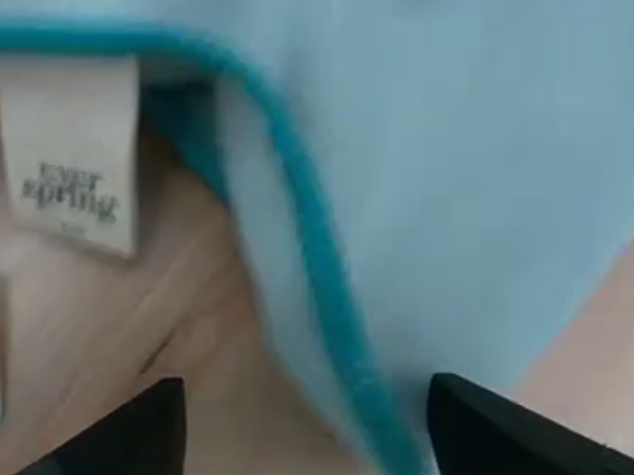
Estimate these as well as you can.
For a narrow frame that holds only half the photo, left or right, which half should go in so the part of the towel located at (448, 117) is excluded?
Left
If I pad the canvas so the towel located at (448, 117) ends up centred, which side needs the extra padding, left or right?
Right
